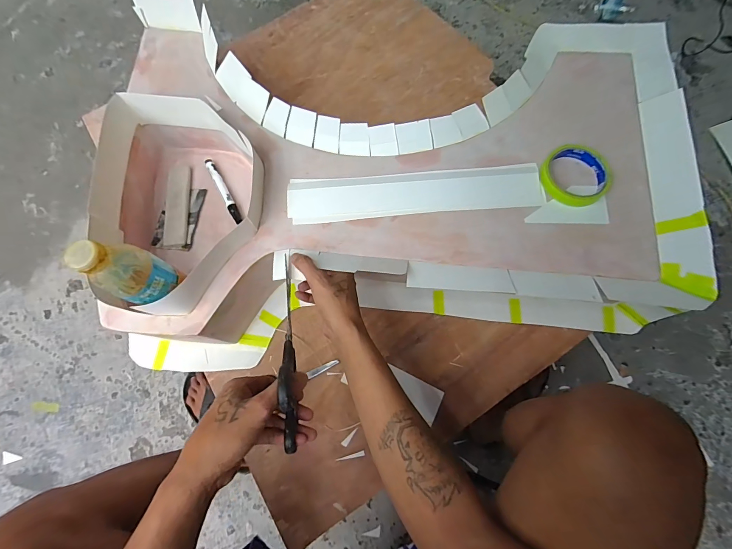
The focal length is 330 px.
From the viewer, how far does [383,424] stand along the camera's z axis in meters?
0.364

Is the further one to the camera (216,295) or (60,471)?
(60,471)

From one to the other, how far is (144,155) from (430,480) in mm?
655

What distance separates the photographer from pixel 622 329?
1.803 feet

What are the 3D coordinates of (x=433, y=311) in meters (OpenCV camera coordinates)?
(0.115, 0.064, 0.569)

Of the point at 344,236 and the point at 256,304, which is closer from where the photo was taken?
the point at 344,236

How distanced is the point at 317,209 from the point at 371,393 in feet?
0.880

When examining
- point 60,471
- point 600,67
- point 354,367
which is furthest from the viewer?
point 60,471

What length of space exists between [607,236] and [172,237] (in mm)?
667

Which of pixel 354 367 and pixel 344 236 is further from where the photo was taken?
pixel 344 236

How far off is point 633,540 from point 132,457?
89.5 centimetres

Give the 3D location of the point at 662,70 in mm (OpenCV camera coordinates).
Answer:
(455, -313, 512)

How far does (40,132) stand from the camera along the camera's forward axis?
106.3cm

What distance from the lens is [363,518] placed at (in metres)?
0.679

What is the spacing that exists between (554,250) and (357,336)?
0.297 metres

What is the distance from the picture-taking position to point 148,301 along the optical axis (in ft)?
1.348

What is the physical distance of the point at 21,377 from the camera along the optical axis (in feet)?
2.662

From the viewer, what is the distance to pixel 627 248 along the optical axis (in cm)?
44.9

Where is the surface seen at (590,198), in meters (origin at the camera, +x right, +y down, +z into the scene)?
(0.311, -0.105, 0.461)

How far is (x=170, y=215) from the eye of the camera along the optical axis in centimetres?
57.4

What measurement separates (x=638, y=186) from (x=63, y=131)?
146.5 cm

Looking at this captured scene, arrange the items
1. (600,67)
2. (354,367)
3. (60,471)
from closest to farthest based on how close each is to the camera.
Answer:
(354,367) → (600,67) → (60,471)

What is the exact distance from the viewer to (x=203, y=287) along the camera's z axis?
46.2 cm
